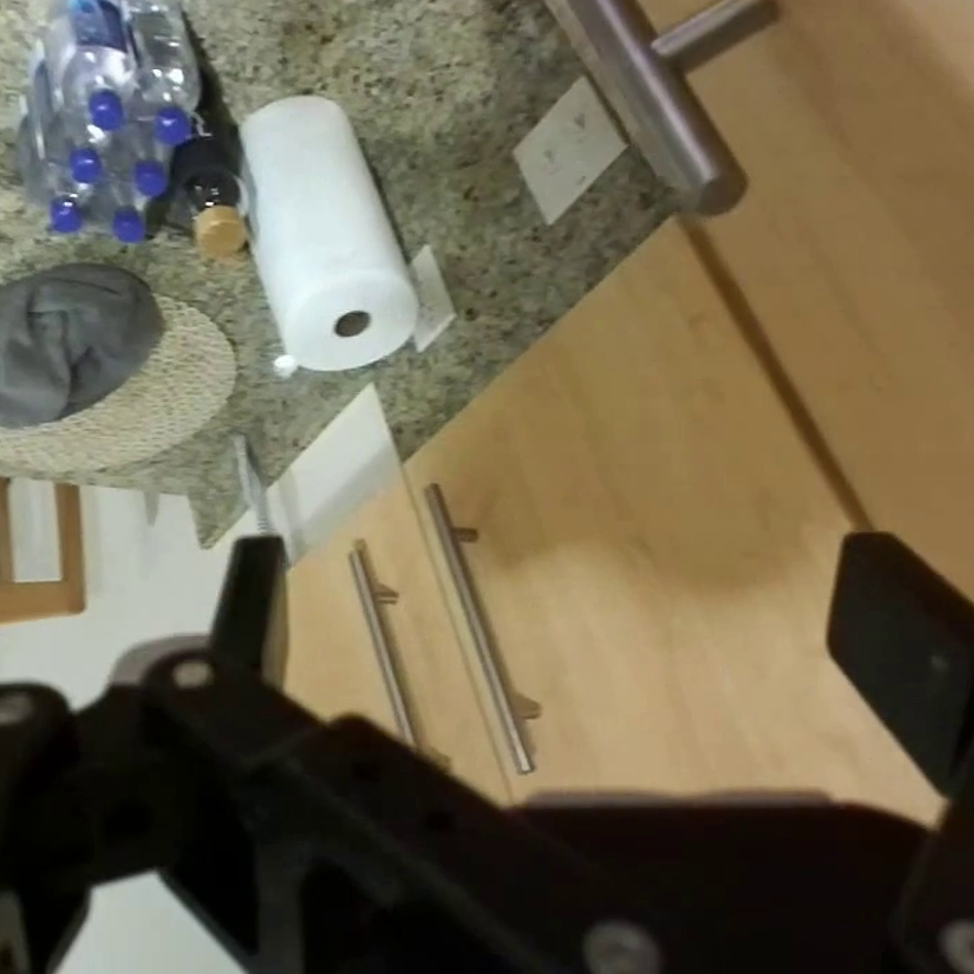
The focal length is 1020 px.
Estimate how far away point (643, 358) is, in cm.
60.1
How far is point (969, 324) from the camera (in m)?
0.465
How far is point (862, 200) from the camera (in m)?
0.510
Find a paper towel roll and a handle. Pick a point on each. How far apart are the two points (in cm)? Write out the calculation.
Paper towel roll: pixel (331, 265), depth ≈ 103.0 cm
Handle: pixel (435, 493), depth ≈ 72.1 cm
Offset in the image plane ≈ 24.3 cm
Depth offset = 103.0 − 72.1 = 30.9 cm
Total distance = √(offset in the image plane² + depth offset²) = √(24.3² + 30.9²) = 39.3 cm
